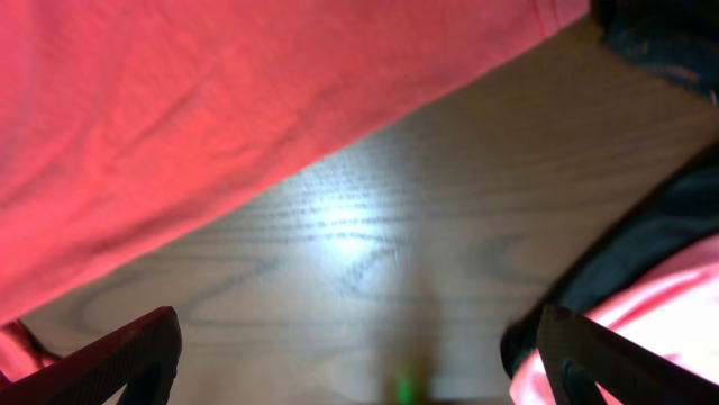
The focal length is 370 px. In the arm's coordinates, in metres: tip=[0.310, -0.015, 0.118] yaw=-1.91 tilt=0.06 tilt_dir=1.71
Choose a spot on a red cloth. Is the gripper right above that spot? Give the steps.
Red cloth: pixel (178, 99)
Where the gripper would land: (370, 161)
Gap right in the picture ~ -0.109 m
Gap up in the picture ~ 0.034 m
Picture right, in the arm's axes = (cos(yaw), sin(yaw)) = (cos(-1.91), sin(-1.91)) = (-0.333, -0.943)
Picture up, in the arm's axes = (-sin(yaw), cos(yaw)) = (0.943, -0.333)
Move = gap right * picture right + gap up * picture up = -0.109 * (-0.333, -0.943) + 0.034 * (0.943, -0.333) = (0.068, 0.091) m
New position = tip + move = (0.310, -0.015) + (0.068, 0.091) = (0.378, 0.076) m
Length of the move = sqrt(0.068**2 + 0.091**2) = 0.114 m
Lined up (within 0.02 m)? 0.114 >= 0.02, so no
